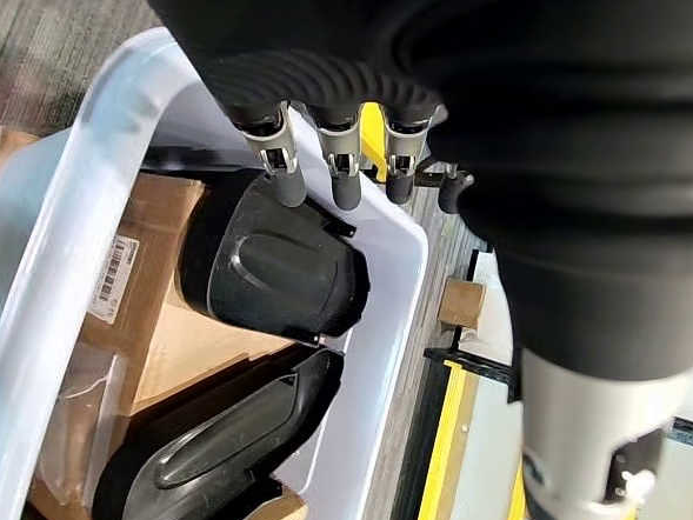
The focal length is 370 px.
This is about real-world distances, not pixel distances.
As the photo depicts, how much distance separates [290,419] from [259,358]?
0.328ft

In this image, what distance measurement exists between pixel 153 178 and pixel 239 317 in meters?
0.127

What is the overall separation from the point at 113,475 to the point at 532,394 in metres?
0.286

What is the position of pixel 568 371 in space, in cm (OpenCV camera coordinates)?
(3.6, 1.8, 5.8)

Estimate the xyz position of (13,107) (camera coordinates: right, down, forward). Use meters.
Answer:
(-0.465, -0.213, 0.545)

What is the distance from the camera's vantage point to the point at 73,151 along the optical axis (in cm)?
16.7

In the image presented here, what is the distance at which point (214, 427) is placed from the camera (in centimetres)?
33.9

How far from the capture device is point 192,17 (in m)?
0.074

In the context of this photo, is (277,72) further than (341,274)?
No

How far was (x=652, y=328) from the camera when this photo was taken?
0.049 meters

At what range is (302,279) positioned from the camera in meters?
0.388

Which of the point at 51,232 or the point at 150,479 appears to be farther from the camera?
the point at 150,479

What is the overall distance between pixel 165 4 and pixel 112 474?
0.285m

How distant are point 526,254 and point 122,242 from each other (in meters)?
0.320

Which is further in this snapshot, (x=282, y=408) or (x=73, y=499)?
(x=282, y=408)

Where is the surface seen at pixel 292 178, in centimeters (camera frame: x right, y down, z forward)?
(-2.4, -3.6, 16.5)

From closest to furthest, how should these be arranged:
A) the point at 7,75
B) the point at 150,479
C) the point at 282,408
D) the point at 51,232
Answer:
the point at 51,232 < the point at 150,479 < the point at 282,408 < the point at 7,75

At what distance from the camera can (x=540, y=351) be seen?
0.199 feet

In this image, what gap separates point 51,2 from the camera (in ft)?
1.823

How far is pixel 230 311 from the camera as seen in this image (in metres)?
0.306

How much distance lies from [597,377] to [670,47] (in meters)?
0.044

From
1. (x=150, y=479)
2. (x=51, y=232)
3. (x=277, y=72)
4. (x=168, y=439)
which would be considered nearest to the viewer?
(x=277, y=72)

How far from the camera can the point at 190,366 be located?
31.0 centimetres
